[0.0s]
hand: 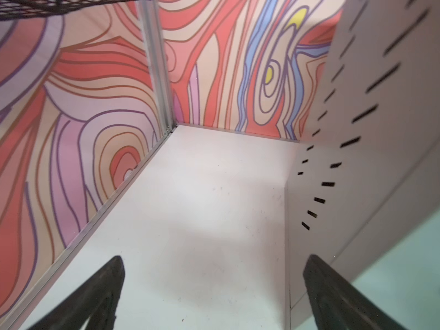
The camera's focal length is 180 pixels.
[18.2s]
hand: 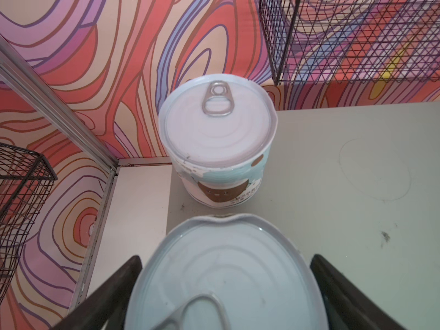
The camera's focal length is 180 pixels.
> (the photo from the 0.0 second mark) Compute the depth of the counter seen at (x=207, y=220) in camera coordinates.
It's 30.2 cm away.
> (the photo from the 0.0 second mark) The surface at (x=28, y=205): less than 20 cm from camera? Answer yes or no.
No
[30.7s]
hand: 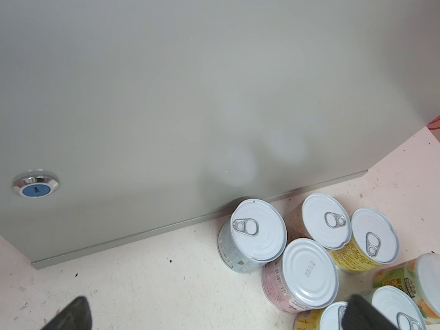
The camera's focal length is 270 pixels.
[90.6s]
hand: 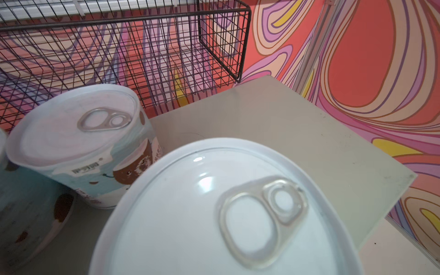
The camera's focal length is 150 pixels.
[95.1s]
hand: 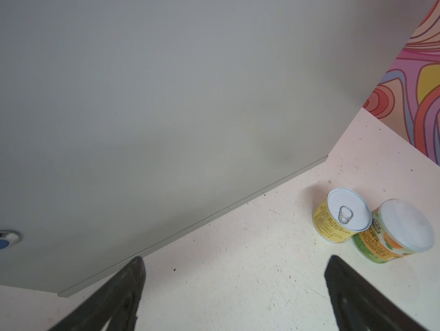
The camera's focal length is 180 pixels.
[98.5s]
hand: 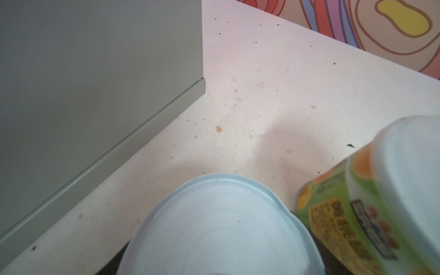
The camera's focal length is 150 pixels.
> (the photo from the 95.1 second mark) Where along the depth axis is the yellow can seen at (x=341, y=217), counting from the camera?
Approximately 28.9 cm.
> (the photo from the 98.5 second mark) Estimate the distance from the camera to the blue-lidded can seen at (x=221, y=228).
Estimated at 6.3 cm.
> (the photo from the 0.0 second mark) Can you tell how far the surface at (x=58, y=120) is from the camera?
About 26.7 cm from the camera.
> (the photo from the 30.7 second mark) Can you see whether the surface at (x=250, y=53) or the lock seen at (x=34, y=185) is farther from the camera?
The lock seen at (x=34, y=185) is the more distant one.
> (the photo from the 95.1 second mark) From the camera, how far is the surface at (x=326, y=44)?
Looks like 15.8 cm.
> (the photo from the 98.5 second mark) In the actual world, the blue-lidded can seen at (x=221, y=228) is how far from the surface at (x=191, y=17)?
Roughly 13.7 cm.
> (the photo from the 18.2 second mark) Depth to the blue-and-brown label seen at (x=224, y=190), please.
Roughly 12.5 cm.
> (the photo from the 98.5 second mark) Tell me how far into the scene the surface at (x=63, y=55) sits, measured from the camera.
Around 6.9 cm.
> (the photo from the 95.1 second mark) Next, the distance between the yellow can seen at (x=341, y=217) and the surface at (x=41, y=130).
roughly 36.2 cm
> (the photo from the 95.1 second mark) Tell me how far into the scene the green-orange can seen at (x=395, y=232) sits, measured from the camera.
Approximately 25.2 cm.
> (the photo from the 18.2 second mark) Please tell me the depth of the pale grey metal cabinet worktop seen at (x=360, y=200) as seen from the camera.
Roughly 15.0 cm.
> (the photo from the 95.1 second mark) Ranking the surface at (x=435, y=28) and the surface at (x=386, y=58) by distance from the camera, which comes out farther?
The surface at (x=435, y=28) is the more distant one.
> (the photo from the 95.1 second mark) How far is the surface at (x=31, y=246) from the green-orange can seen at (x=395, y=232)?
Around 43.2 cm, point to point.
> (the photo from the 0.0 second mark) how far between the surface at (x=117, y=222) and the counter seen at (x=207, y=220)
That's roughly 14.6 cm.
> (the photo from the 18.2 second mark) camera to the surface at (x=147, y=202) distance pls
The depth is 53.6 cm.
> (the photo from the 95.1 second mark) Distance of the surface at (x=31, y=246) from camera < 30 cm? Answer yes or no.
Yes
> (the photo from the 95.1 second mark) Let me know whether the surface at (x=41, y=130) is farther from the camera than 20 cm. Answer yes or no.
No
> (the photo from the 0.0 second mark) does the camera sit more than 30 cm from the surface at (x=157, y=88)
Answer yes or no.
Yes
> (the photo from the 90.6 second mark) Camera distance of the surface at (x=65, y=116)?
10.7 cm or so.
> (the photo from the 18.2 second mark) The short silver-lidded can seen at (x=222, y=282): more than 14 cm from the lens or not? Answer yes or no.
No
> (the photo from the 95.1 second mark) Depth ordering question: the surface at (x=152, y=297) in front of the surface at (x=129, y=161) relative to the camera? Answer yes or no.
No
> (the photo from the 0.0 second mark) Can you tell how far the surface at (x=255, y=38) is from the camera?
Estimated at 39.2 cm.
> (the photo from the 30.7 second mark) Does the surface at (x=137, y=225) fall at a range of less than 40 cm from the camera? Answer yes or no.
Yes
